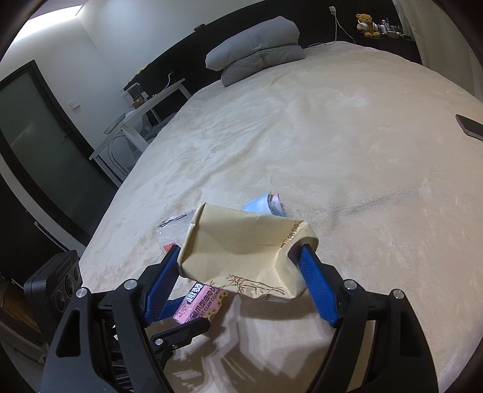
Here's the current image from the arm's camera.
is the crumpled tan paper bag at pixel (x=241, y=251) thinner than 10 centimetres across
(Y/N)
Y

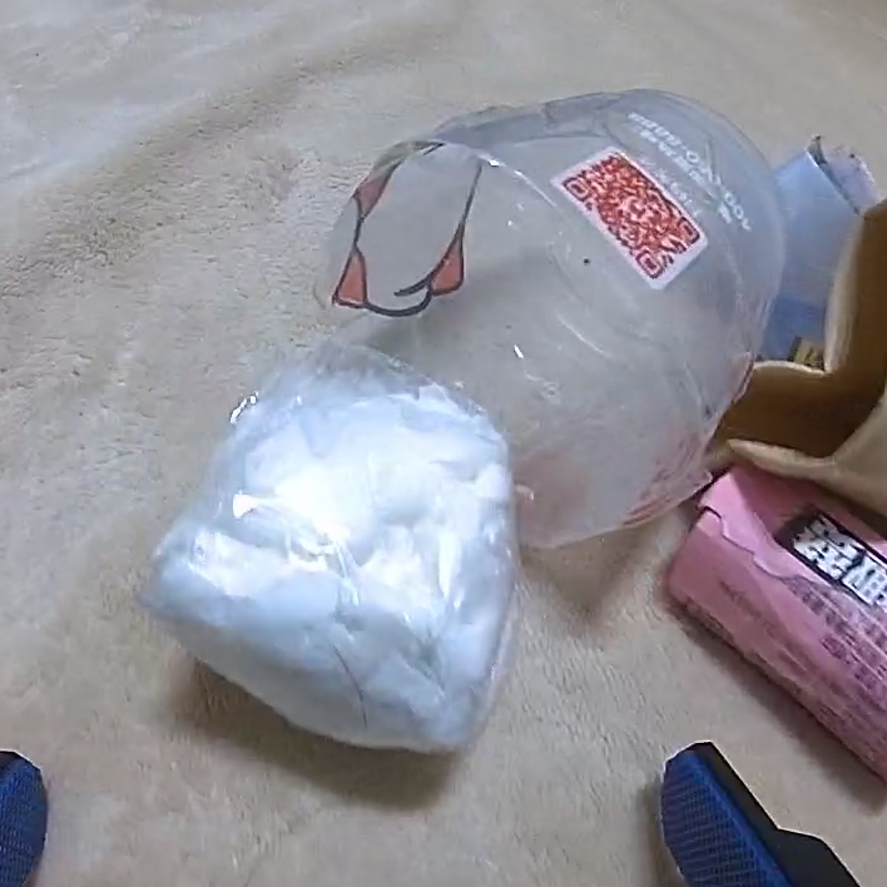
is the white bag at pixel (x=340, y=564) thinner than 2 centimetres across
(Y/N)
N

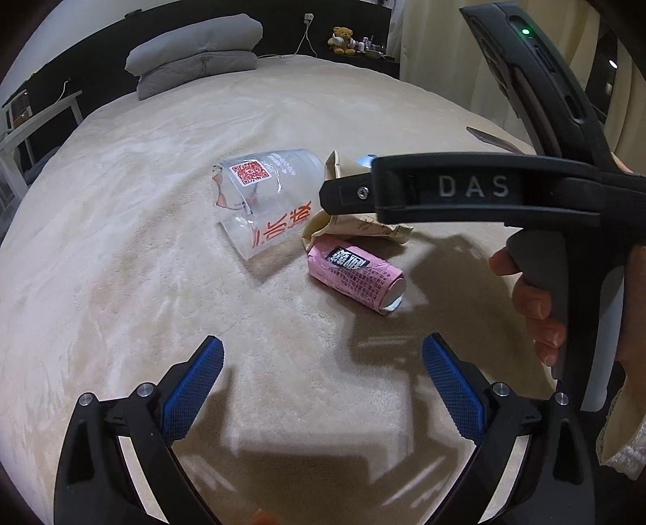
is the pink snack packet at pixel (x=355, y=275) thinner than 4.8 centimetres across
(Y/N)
Y

